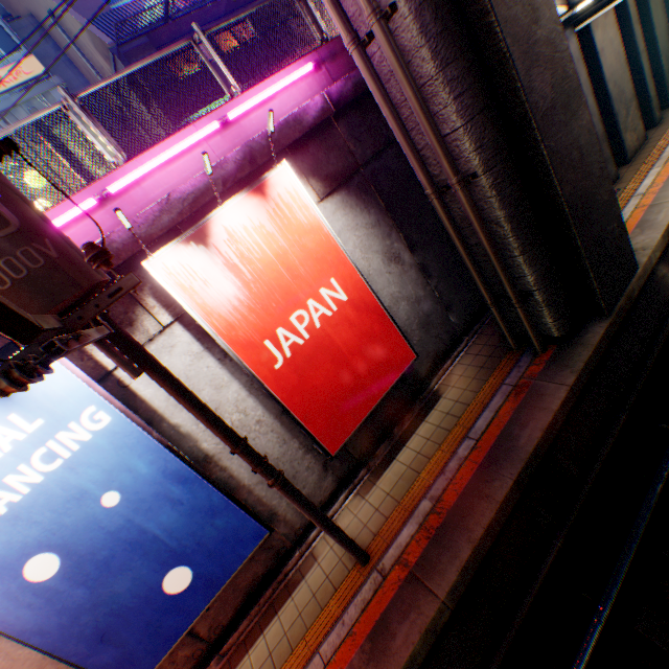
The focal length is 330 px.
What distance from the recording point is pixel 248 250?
5.15m

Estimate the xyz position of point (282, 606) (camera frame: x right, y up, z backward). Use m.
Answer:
(-0.91, -4.81, -5.91)

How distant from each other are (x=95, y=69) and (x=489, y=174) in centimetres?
1831

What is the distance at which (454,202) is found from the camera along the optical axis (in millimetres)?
6105

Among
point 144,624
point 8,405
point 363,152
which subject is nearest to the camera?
point 8,405

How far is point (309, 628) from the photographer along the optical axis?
531 cm

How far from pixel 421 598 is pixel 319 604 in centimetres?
185

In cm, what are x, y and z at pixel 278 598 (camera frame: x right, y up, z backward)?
(-102, -481, -609)

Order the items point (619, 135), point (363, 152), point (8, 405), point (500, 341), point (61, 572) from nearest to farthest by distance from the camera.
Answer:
point (8, 405) < point (61, 572) < point (363, 152) < point (500, 341) < point (619, 135)

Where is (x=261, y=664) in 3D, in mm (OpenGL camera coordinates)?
(-1163, -5280, -5355)

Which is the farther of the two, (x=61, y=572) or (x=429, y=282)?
(x=429, y=282)

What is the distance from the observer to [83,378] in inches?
168

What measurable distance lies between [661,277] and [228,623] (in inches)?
438

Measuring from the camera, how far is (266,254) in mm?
5285

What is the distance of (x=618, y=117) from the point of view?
32.7ft

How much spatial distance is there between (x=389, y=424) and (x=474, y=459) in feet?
6.71

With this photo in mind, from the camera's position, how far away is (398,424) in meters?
7.45

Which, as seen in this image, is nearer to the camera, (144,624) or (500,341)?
(144,624)

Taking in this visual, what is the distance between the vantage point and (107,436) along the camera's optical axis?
4.40m

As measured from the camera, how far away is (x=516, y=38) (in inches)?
188

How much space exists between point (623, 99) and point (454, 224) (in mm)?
9112

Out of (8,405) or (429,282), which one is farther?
(429,282)

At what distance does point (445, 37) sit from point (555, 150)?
2.42m
